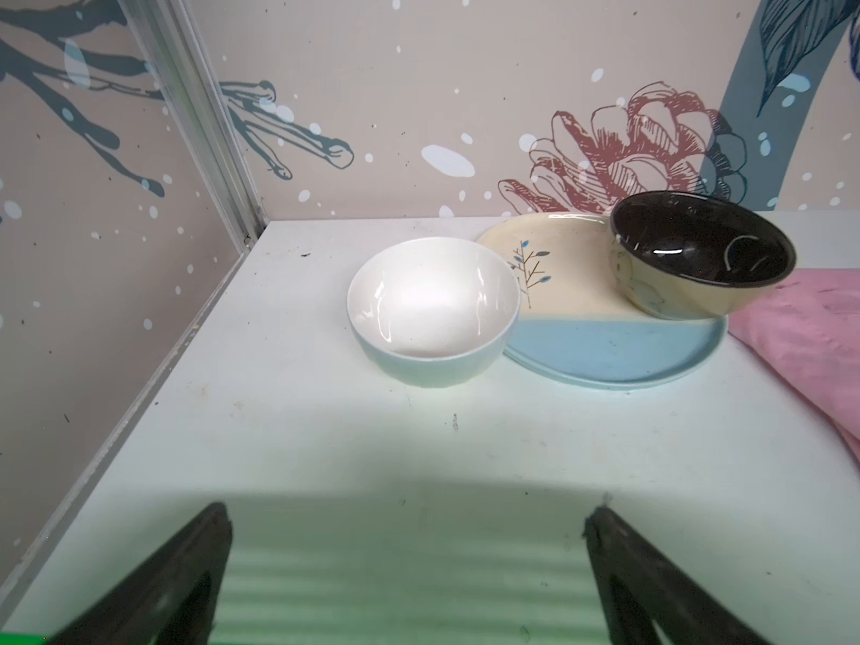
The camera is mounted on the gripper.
Measured along the approach axis, the fingertips are short of the painted plate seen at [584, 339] by 180 millimetres.
To grasp the painted plate, the jaws have to slide right.
The remaining forward travel before the fingers are even with the white bowl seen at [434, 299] is 215 millimetres.
Taken left-right from the claw, the white bowl is located 18 millimetres to the right.
